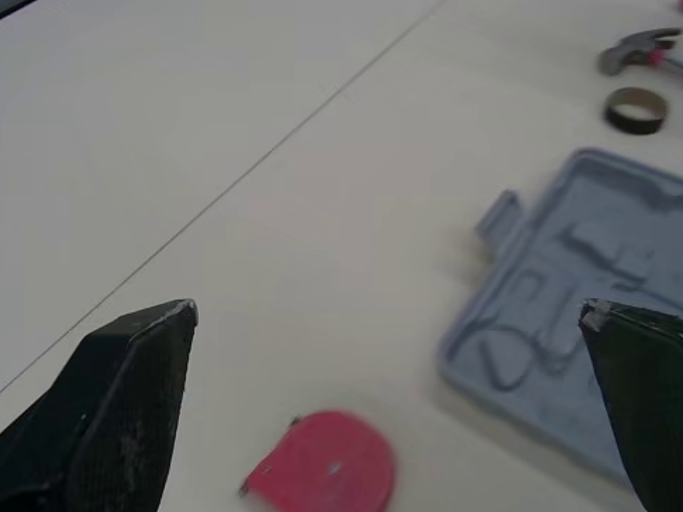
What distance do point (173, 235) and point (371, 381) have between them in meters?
0.17

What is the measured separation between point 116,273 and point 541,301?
26.1 cm

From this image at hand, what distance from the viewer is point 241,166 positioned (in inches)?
16.17

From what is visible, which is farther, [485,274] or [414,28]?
[414,28]

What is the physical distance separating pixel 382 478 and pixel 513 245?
0.15 meters

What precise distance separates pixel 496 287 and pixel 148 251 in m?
0.22

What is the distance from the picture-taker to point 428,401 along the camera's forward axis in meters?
0.28

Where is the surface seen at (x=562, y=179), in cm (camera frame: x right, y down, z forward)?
(14.0, -4.8, 34.8)

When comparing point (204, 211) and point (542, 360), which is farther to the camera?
point (204, 211)

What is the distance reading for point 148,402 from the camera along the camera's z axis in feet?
0.25

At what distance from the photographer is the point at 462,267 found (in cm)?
33.4

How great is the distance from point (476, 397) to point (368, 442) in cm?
6.3

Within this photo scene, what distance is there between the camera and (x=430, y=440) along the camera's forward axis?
0.27m

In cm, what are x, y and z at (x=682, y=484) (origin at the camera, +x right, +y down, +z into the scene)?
(4.5, 3.0, 7.1)

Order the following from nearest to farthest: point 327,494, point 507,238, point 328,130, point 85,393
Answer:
point 85,393
point 327,494
point 507,238
point 328,130

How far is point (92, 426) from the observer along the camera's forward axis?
0.06 m

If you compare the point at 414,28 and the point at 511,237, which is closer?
the point at 511,237

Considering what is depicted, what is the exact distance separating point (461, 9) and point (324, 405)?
16.28 inches

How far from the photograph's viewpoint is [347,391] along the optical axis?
289 millimetres

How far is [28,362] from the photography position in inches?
12.55

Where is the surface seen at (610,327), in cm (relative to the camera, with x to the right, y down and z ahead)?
(4.5, 1.2, 9.1)

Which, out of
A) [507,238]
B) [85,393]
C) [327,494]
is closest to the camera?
[85,393]

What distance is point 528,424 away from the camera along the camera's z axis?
25.8 cm
